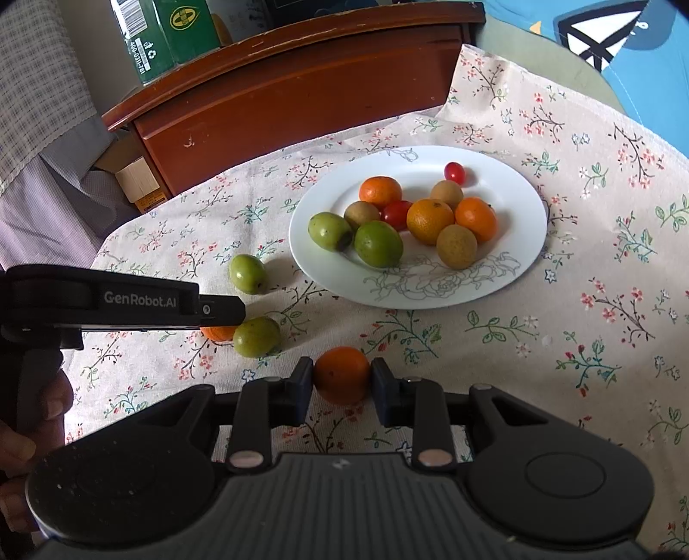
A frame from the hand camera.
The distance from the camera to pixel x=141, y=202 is 20.3 inches.
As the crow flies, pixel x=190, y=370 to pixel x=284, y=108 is 12.3 inches.
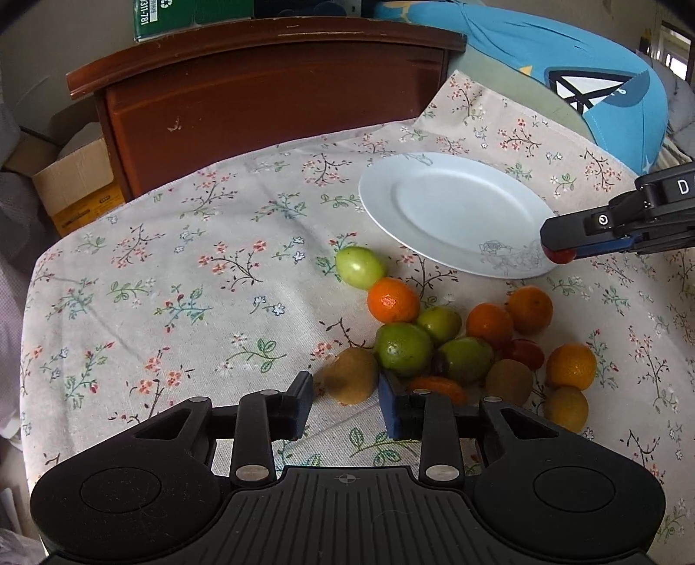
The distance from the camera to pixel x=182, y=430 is 2.9 inches.
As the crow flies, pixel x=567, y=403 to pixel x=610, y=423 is 2.3 inches.
